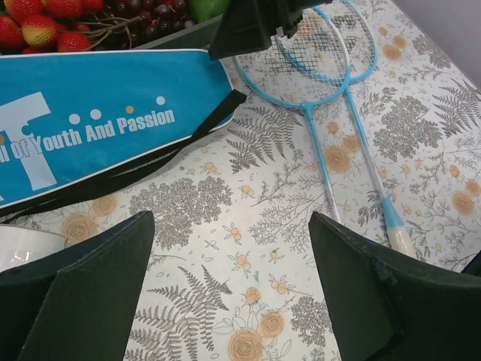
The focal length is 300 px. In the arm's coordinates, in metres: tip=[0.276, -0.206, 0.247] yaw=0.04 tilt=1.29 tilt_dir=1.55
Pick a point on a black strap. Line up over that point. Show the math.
Black strap: at (117, 178)
Where the gripper would land: (194, 272)
Error right in the picture ≈ -0.104 m
Error up in the picture ≈ 0.107 m
Picture right, in the arm's axes = (cos(yaw), sin(yaw)) = (cos(0.04), sin(0.04)) = (0.999, 0.040)
Picture up, in the arm's axes = (-sin(yaw), cos(yaw)) = (-0.040, 0.999)
Move = error right * picture right + error up * picture up = -0.104 * (0.999, 0.040) + 0.107 * (-0.040, 0.999) = (-0.108, 0.103) m
New position = tip + move = (0.276, -0.206) + (-0.108, 0.103) = (0.168, -0.103) m
Length of the move = sqrt((-0.108)^2 + 0.103^2) = 0.149 m
Lined up to begin with (within 0.02 m)? 0.149 >= 0.02, so no
